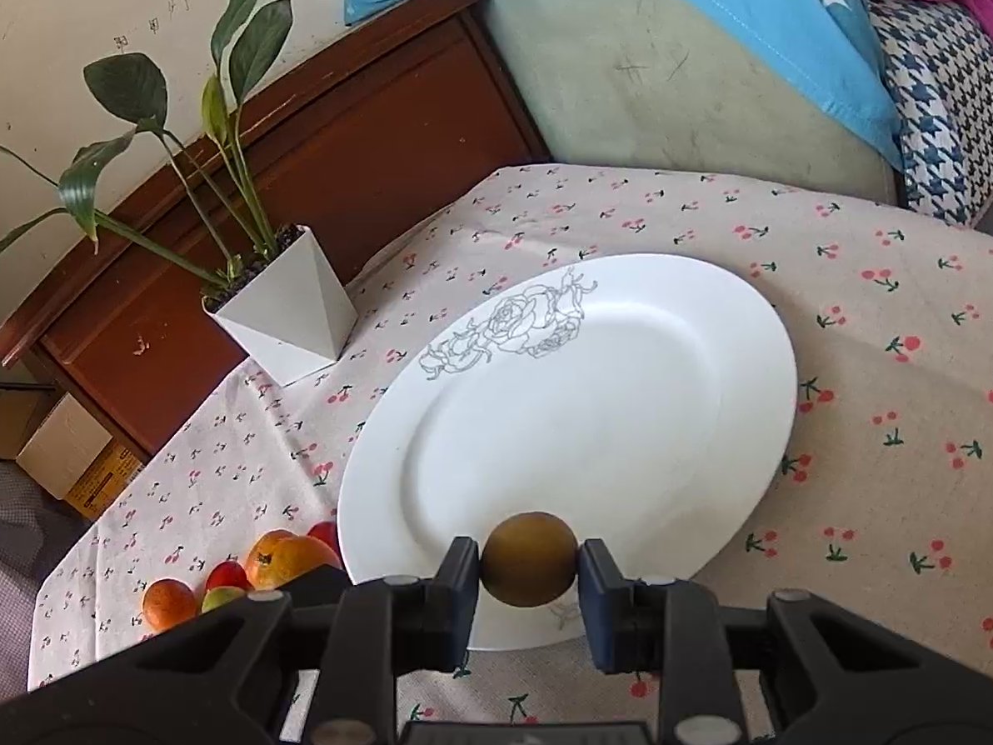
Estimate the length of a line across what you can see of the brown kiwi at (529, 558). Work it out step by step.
Physical size ≈ 2.2 cm
Edges: (529, 512), (529, 607)
Apparent size = 607 - 512 = 95 px
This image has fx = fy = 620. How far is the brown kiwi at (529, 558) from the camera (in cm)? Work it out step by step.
Depth = focal length × physical size / apparent size = 620 × 2.2 / 95 = 14.4 cm
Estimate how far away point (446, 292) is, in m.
0.415
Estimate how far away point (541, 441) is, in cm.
26.3
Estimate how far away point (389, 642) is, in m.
0.077
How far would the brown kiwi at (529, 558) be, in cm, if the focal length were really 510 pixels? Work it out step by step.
Depth = focal length × physical size / apparent size = 510 × 2.2 / 95 = 11.8 cm
